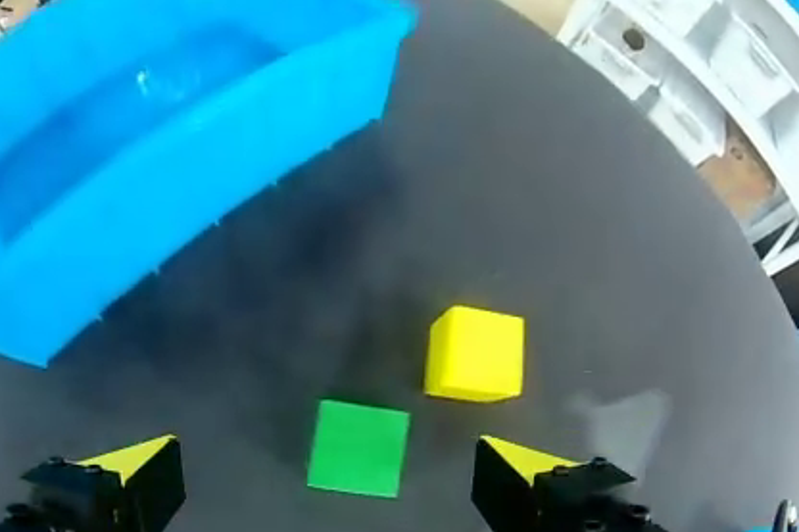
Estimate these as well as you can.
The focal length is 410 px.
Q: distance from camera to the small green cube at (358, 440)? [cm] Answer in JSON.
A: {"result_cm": 12.3}
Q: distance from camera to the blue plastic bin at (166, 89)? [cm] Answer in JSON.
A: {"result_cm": 20.2}
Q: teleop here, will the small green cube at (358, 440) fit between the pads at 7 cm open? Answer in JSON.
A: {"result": true}
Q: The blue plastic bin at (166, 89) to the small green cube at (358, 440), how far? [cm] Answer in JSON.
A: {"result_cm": 21.8}
